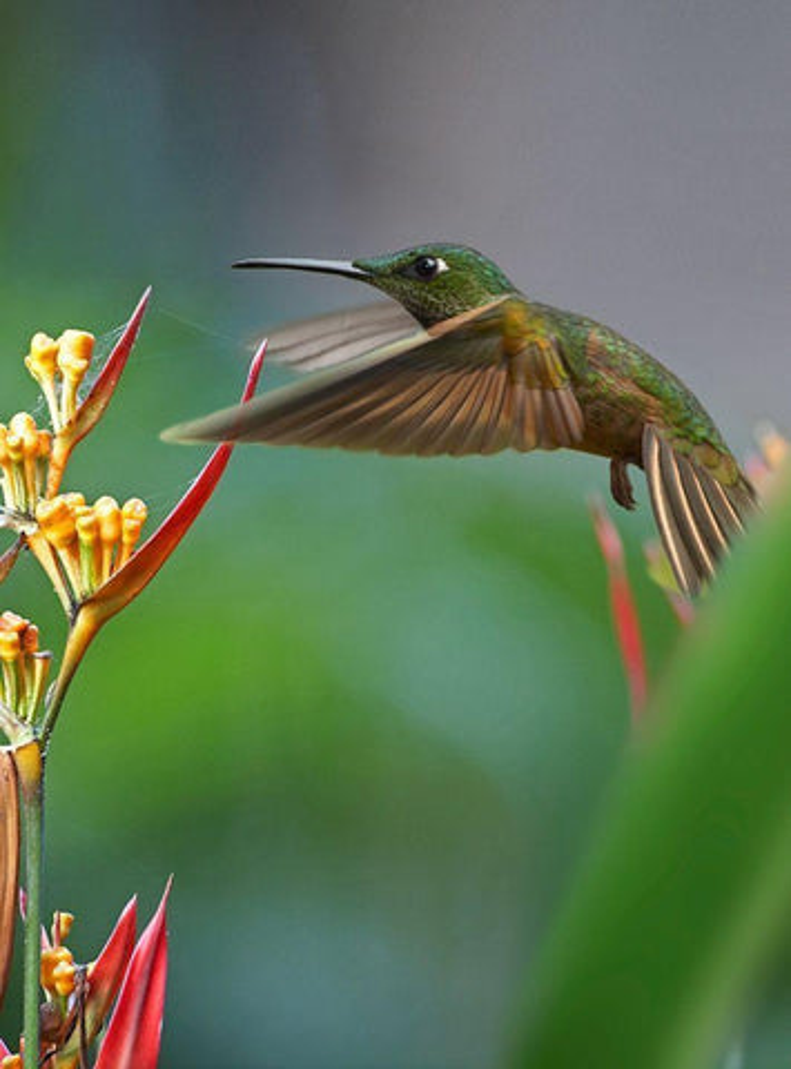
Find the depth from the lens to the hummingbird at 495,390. Somewhere near 44.6 cm.
